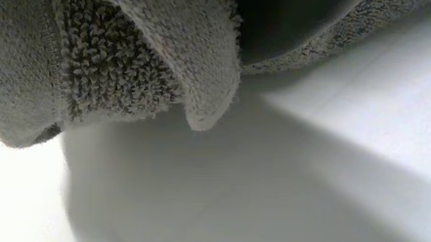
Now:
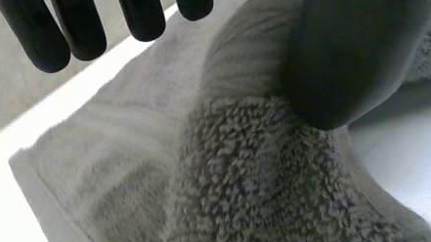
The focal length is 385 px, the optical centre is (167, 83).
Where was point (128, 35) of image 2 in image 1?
hidden
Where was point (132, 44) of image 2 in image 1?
hidden
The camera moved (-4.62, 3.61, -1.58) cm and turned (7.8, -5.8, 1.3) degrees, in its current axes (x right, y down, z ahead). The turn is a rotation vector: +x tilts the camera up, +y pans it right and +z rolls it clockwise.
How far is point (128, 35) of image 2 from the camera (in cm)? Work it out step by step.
Same point in image 1: hidden, so can't triangulate
Estimated depth ≈ 65.6 cm
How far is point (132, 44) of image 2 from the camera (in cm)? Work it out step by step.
Same point in image 1: hidden, so can't triangulate
Estimated depth ≈ 59.1 cm
